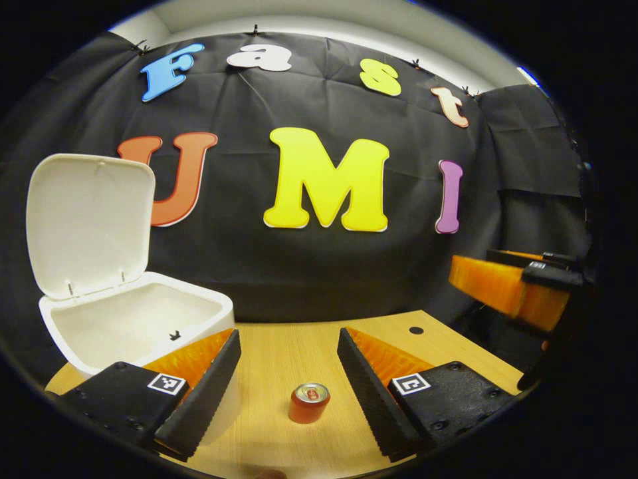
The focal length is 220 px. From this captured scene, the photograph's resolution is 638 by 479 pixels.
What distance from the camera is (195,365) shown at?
0.257 ft

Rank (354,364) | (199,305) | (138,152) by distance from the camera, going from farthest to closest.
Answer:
(138,152)
(199,305)
(354,364)

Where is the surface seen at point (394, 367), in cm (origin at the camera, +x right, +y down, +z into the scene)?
(4.1, 7.3, 8.5)

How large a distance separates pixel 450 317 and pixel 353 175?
0.89 metres

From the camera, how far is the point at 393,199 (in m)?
0.63

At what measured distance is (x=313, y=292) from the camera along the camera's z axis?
0.60 metres

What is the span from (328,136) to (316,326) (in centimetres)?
65.8

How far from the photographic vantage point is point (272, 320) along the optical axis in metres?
0.60

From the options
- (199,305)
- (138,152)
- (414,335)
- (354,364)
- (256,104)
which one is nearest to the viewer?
(354,364)

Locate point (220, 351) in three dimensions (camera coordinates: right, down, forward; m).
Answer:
(-0.057, 0.076, 0.100)

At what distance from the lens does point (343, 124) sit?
565 millimetres

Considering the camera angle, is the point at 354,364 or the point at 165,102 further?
the point at 165,102

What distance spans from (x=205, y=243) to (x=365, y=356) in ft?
1.63

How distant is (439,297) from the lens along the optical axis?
0.78m

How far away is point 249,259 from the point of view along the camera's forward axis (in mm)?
524

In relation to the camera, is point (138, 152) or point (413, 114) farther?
point (413, 114)

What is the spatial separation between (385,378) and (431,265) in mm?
757

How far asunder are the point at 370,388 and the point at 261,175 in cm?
53.3

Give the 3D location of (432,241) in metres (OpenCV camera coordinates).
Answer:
(0.413, 0.007, 0.694)

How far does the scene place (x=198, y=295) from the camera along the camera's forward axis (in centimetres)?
23.4

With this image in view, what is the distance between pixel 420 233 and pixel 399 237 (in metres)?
0.09

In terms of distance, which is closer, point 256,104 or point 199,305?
point 199,305

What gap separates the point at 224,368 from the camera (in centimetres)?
9.3
